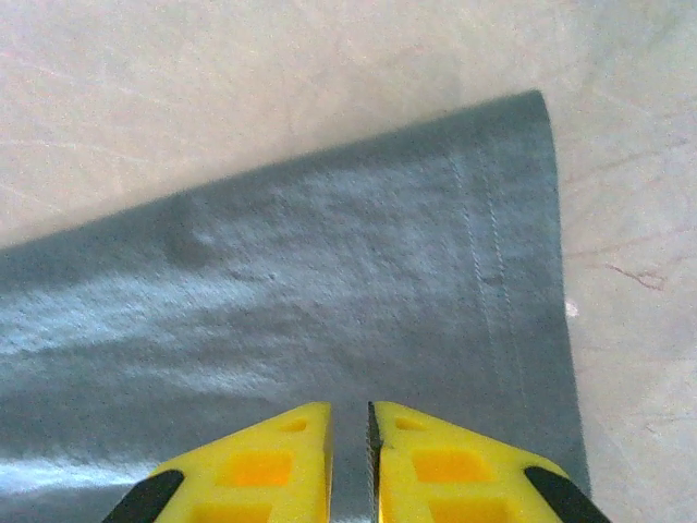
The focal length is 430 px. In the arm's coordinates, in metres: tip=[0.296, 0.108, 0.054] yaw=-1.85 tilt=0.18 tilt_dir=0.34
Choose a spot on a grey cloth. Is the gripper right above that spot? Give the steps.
Grey cloth: at (386, 267)
Spot straight below the gripper: (364, 333)
Error right in the picture ≈ 0.007 m
Error up in the picture ≈ 0.022 m
Picture right, in the arm's axes = (cos(yaw), sin(yaw)) = (cos(-1.85), sin(-1.85)) = (-0.276, -0.961)
Picture up, in the arm's axes = (-sin(yaw), cos(yaw)) = (0.961, -0.276)
Move = error right * picture right + error up * picture up = 0.007 * (-0.276, -0.961) + 0.022 * (0.961, -0.276) = (0.019, -0.013) m
Target = tip + move = (0.296, 0.108) + (0.019, -0.013) = (0.315, 0.095) m
Length of the move = sqrt(0.019^2 + (-0.013)^2) = 0.023 m
Lined up (within 0.02 m)? 0.023 >= 0.02, so no
